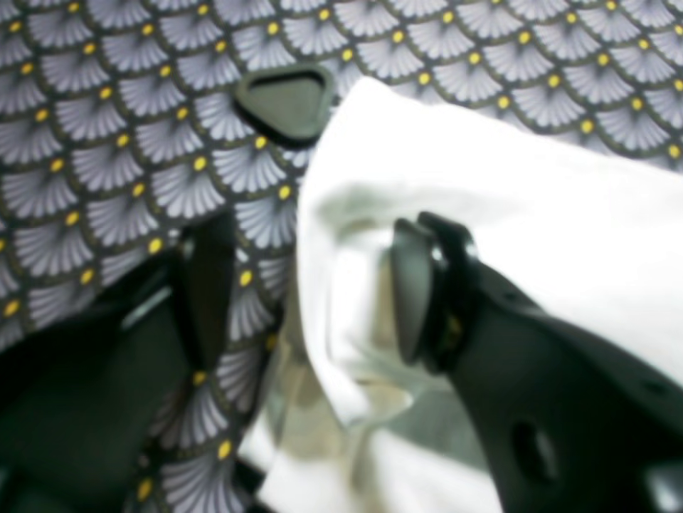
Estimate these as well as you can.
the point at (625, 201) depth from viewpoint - 169 millimeters
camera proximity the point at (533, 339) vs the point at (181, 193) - the point at (533, 339)
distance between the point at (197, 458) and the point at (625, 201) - 196 millimeters
